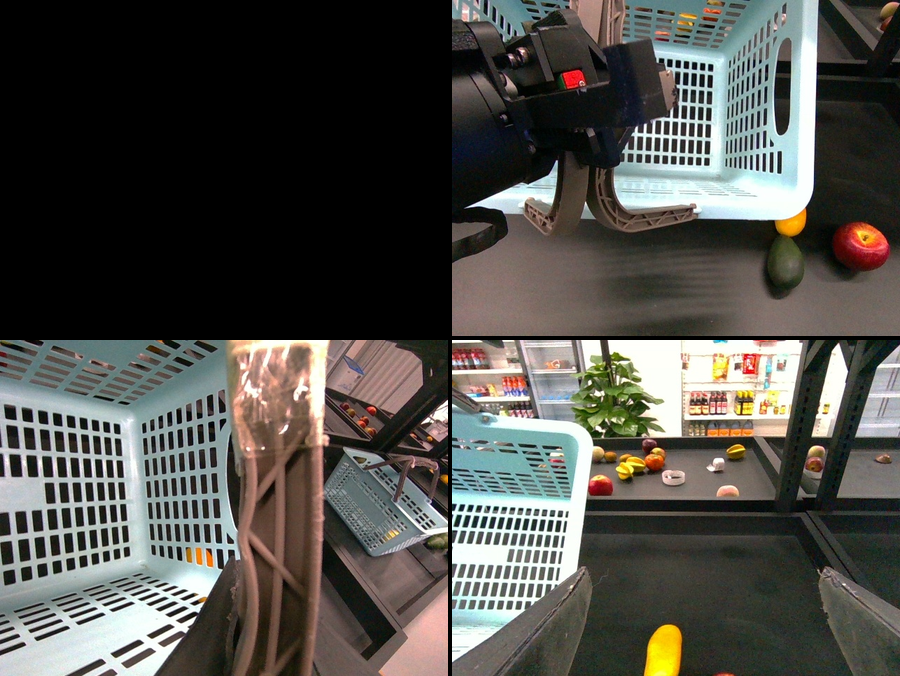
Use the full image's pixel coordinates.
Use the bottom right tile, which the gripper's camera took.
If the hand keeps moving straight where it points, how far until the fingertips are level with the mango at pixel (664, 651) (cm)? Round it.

22

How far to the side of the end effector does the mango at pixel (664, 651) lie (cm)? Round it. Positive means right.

-3

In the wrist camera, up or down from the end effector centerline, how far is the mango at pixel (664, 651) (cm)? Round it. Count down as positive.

38

